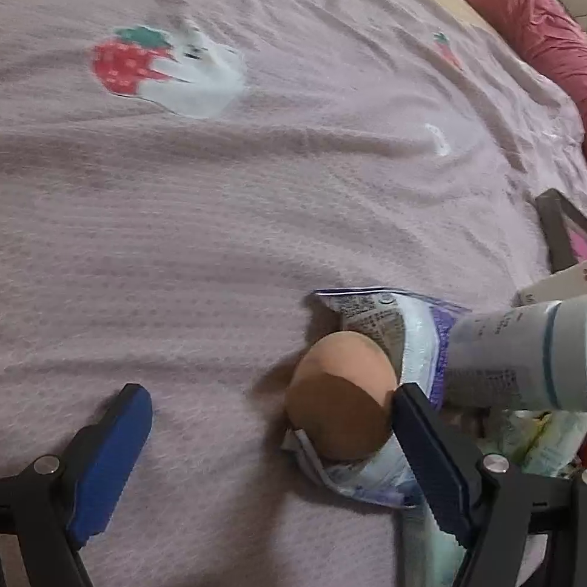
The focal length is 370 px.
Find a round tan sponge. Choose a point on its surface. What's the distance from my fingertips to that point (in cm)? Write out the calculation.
Where the fingertips would meet: pixel (273, 381), depth: about 13.1 cm
Round tan sponge: pixel (342, 399), depth: about 11.4 cm
Ahead = object depth - fingertip depth = 11.4 - 13.1 = -1.7 cm
Right of the fingertips: about 2.2 cm
Down from the fingertips: about 0.2 cm
Distance = sqrt(ahead^2 + right^2 + down^2) = sqrt((-1.7)^2 + 2.2^2 + 0.2^2) = 2.8 cm
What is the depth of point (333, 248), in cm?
17.3
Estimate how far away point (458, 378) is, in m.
0.158
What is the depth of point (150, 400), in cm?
11.4
